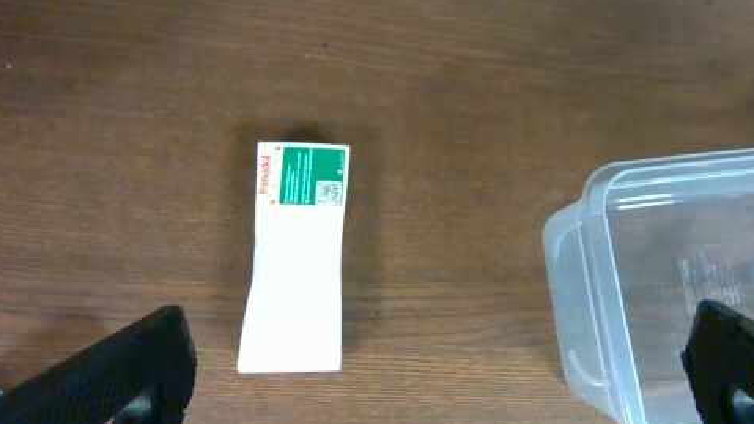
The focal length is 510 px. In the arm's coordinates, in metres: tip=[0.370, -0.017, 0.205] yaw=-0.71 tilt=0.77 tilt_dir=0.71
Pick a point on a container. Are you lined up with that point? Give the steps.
Container: pixel (750, 229)
Going straight down, the gripper lands at: (389, 317)
Error right in the image ≈ 0.245 m
Error up in the image ≈ 0.059 m
Image right, in the arm's axes = (cos(yaw), sin(yaw)) = (cos(-0.71), sin(-0.71)) = (0.758, -0.652)
Image up, in the arm's axes = (-sin(yaw), cos(yaw)) = (0.652, 0.758)
Move = error right * image right + error up * image up = 0.245 * (0.758, -0.652) + 0.059 * (0.652, 0.758) = (0.224, -0.115) m
Target = tip + move = (0.370, -0.017) + (0.224, -0.115) = (0.594, -0.132) m
Distance to move = sqrt(0.224^2 + (-0.115)^2) = 0.252 m
Lined up (within 0.02 m)? 0.252 >= 0.02, so no
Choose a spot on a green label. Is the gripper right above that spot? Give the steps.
Green label: pixel (312, 164)
Going straight down, the gripper lands at: (389, 317)
Error right in the image ≈ -0.047 m
Error up in the image ≈ 0.081 m
Image right, in the arm's axes = (cos(yaw), sin(yaw)) = (cos(-0.71), sin(-0.71)) = (0.758, -0.652)
Image up, in the arm's axes = (-sin(yaw), cos(yaw)) = (0.652, 0.758)
Move = error right * image right + error up * image up = -0.047 * (0.758, -0.652) + 0.081 * (0.652, 0.758) = (0.017, 0.092) m
Target = tip + move = (0.370, -0.017) + (0.017, 0.092) = (0.387, 0.075) m
Distance to move = sqrt(0.017^2 + 0.092^2) = 0.094 m
Lined up (within 0.02 m)? 0.094 >= 0.02, so no
